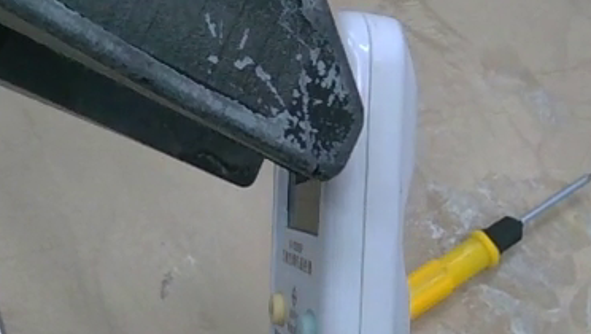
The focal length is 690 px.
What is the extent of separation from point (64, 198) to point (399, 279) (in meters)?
0.261

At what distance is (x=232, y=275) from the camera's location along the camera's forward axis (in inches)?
12.71

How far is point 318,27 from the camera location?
0.105 metres

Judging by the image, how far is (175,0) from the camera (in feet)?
0.321

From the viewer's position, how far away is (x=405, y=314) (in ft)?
0.406

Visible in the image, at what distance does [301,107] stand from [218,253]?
23.2 centimetres

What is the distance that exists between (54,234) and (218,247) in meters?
0.079

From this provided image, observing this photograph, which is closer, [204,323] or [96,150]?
[204,323]

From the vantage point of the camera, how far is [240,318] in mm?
313

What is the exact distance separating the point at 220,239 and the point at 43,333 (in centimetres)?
8.9

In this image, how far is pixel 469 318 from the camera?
1.006ft

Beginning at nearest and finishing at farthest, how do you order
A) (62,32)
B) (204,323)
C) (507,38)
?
(62,32), (204,323), (507,38)

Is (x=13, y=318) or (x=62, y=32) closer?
(x=62, y=32)

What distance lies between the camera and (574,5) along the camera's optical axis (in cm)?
38.6

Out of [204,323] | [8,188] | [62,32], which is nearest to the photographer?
[62,32]

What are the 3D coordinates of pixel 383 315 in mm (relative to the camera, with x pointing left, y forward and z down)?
(-16, 118, 26)

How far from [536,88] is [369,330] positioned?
0.914 ft

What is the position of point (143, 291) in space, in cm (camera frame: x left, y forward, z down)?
(7.0, 32.2, 5.8)

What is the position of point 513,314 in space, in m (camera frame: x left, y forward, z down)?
(-0.101, 0.306, 0.068)

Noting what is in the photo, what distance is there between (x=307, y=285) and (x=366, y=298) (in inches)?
0.56

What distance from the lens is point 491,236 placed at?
0.308 metres

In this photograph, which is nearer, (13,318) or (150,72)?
(150,72)

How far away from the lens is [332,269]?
0.389 feet
